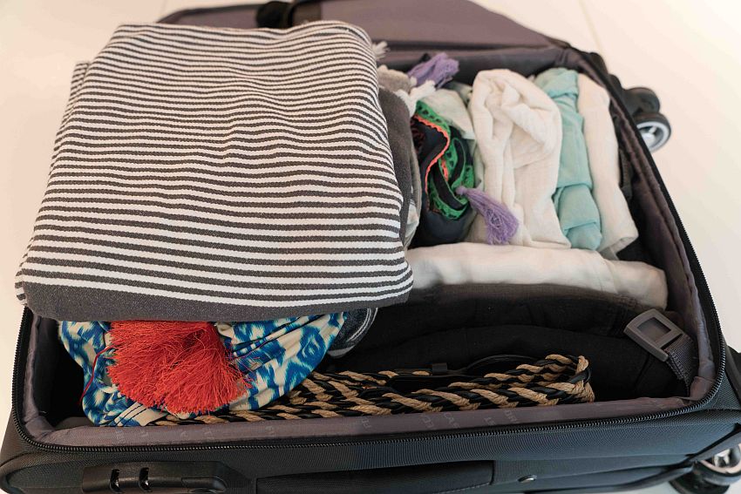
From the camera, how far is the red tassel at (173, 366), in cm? 57 cm
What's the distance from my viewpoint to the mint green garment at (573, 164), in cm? 73 cm
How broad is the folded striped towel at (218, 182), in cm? 27 cm
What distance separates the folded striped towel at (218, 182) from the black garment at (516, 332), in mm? 273 mm
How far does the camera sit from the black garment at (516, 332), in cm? 63 cm
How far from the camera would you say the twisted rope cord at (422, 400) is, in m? 0.60 m
